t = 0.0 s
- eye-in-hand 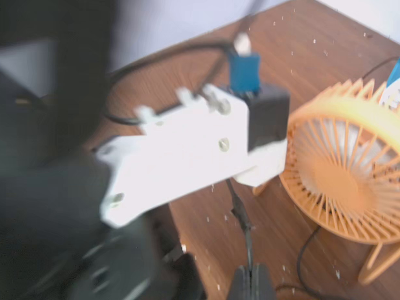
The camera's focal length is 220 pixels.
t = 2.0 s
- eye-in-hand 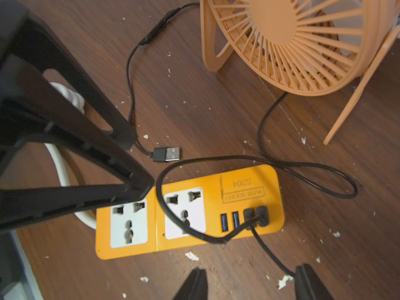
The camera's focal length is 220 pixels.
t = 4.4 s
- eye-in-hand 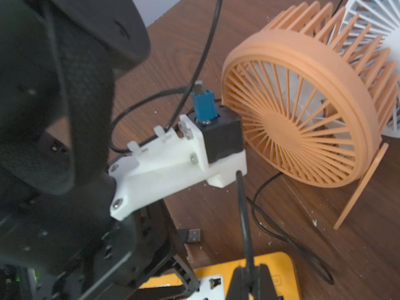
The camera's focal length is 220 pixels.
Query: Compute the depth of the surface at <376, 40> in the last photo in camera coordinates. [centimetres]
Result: 12.5 centimeters.
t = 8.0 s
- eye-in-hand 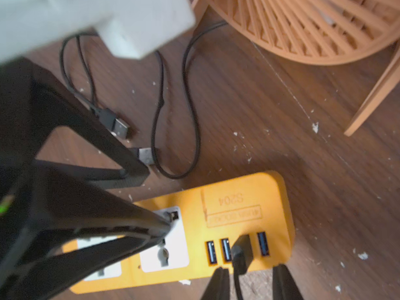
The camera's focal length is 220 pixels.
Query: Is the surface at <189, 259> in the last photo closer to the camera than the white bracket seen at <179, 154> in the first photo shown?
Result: No.
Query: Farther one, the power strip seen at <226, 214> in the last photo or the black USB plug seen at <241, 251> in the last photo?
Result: The power strip.
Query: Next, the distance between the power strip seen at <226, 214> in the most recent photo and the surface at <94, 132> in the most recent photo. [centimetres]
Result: 8.5 centimeters.
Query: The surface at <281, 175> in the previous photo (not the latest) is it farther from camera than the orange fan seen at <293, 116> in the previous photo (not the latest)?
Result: Yes.
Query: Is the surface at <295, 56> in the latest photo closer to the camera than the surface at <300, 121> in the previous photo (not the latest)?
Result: Yes.
